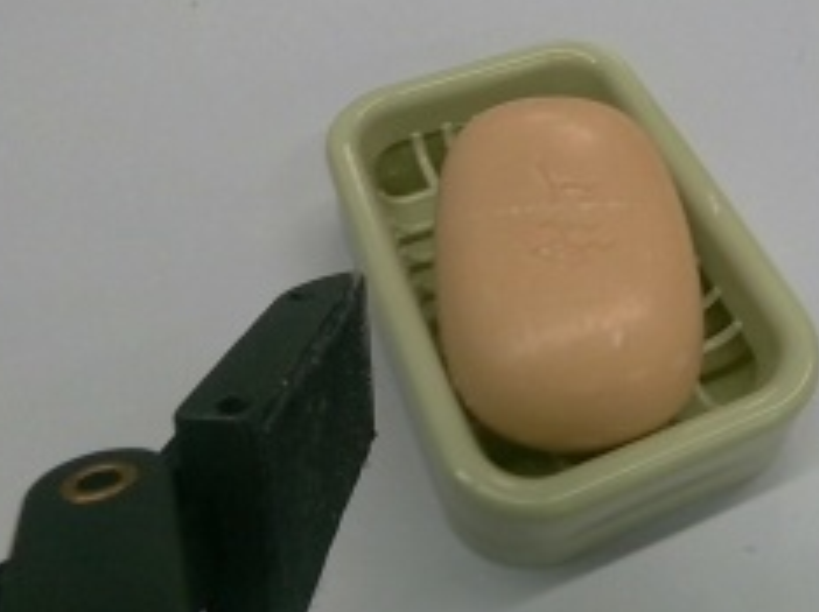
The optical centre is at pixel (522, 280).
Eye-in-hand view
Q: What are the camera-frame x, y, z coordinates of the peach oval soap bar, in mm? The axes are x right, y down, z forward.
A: (9, -3, 155)
